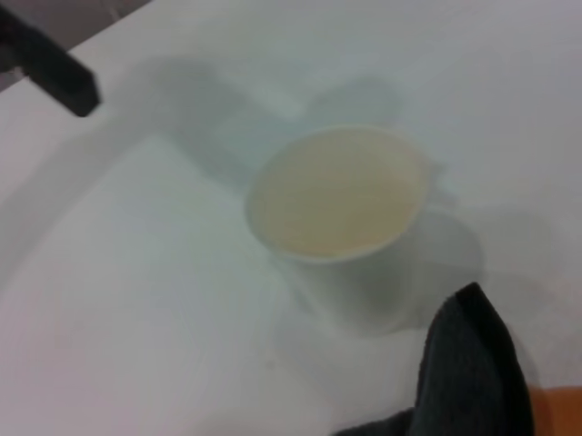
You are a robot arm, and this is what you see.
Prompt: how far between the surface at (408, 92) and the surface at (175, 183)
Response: 0.167 m

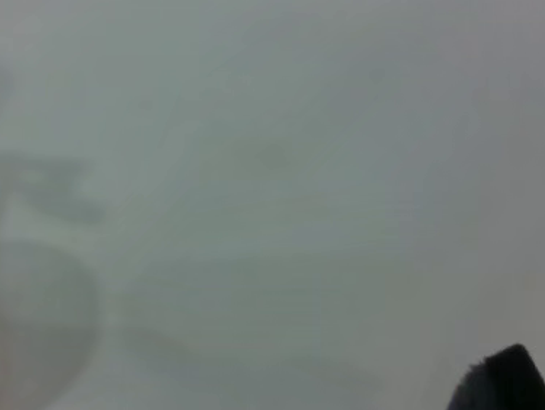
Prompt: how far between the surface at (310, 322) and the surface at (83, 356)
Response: 0.072 m

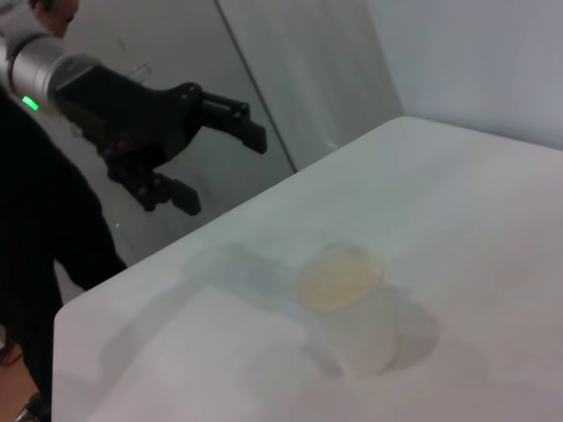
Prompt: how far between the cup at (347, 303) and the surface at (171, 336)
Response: 0.259 m

